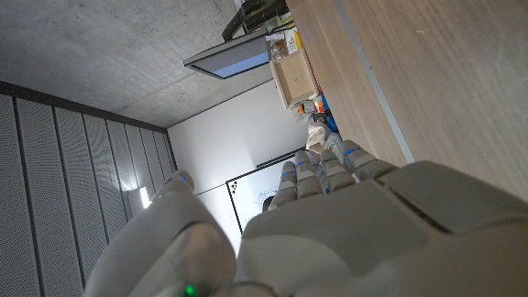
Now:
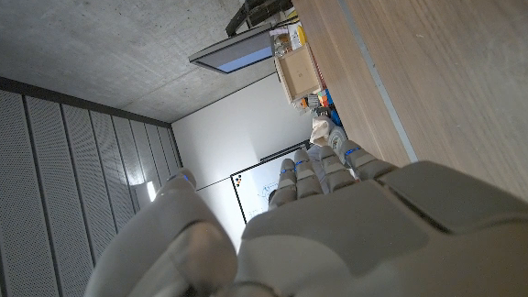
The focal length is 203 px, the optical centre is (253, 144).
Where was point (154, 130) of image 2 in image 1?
[149, 135]
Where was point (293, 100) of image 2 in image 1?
[289, 105]
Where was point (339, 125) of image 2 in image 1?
[335, 131]
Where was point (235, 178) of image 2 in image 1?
[230, 184]
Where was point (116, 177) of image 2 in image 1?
[109, 182]
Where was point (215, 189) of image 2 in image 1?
[211, 195]
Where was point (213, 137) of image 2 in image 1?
[209, 143]
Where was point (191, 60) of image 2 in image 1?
[186, 63]
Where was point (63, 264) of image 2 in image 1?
[48, 273]
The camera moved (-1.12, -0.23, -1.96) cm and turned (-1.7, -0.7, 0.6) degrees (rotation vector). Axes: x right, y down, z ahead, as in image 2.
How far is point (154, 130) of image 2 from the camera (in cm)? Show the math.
In image 1: (149, 135)
Lens distortion: small
Corrected for the turn = (149, 135) rotated by (1.7, 0.7, -0.6) degrees = (152, 130)
Disparity in x = 152 - 154 = -2 px, too small to triangulate
Depth ≈ 234.1 cm
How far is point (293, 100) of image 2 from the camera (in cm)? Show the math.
In image 1: (289, 105)
Lens distortion: small
Corrected for the turn = (289, 105) rotated by (1.7, 0.7, -0.6) degrees = (291, 98)
Disparity in x = 291 - 293 = -2 px, too small to triangulate
Depth ≈ 67.8 cm
